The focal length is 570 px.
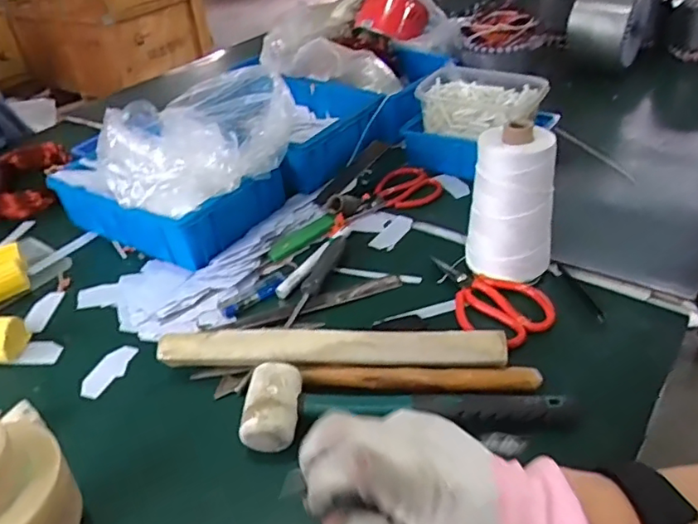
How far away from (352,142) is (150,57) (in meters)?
1.967

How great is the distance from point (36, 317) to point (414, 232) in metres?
0.462

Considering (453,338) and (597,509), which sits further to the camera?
(453,338)

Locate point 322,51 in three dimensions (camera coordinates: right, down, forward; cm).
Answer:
(-4.1, -32.2, 87.6)

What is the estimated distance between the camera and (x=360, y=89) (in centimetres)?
92.3

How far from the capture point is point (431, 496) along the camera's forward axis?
0.268 m

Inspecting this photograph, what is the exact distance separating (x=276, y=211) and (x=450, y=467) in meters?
0.565

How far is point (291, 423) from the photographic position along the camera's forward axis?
484mm

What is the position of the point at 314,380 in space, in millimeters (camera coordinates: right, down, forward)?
(-33, 112, 542)

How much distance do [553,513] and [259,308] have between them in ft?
1.425

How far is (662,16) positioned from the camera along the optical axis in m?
0.983

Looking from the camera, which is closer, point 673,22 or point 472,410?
point 472,410

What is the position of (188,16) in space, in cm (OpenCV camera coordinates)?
(-72.3, -110.4, 257.7)

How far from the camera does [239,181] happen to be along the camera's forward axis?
0.687m

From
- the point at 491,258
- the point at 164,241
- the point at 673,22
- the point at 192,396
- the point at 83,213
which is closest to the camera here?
the point at 192,396

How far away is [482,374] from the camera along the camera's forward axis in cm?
51.5

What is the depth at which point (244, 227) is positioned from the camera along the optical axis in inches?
29.78

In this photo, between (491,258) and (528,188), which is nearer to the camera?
(528,188)

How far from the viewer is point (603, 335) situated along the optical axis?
1.874ft

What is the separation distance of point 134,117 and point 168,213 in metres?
0.160

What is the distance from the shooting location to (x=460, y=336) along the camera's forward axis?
1.716 ft

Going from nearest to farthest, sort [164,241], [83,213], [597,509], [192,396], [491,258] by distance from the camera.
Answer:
[597,509] → [192,396] → [491,258] → [164,241] → [83,213]

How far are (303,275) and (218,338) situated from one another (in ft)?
0.475
